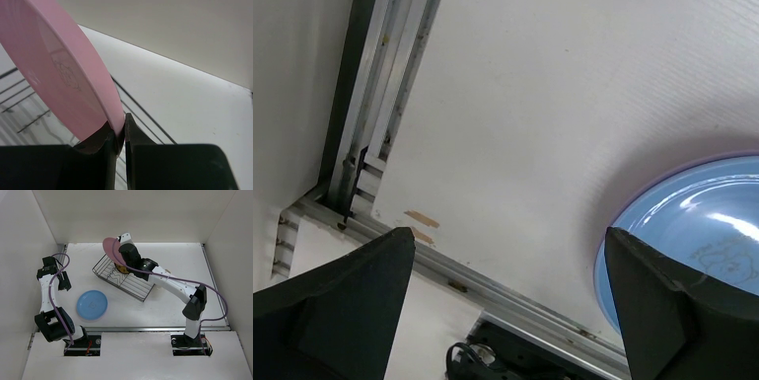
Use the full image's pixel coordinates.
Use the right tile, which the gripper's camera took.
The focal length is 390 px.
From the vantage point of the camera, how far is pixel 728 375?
2.33 inches

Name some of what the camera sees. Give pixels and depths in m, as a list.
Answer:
- table [597,69]: 0.248 m

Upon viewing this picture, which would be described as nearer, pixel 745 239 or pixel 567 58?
pixel 567 58

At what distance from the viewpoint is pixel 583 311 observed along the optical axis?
343 mm

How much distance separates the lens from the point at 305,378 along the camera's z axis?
0.077 metres

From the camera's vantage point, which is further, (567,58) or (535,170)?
(535,170)

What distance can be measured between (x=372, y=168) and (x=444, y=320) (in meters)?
0.163

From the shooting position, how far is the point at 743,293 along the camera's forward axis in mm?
81

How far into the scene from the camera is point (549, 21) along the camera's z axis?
0.241 m

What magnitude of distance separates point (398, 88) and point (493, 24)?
97mm

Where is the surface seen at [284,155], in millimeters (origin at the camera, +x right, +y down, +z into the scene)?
(-187, -29, 332)

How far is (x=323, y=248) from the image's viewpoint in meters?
0.376

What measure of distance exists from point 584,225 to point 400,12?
21.5 cm

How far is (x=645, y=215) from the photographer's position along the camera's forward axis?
0.271m

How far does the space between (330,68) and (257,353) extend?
0.313 metres

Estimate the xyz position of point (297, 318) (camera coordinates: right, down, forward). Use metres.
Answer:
(-0.040, 0.025, 0.075)

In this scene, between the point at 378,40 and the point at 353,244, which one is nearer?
the point at 378,40

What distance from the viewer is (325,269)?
0.102 metres
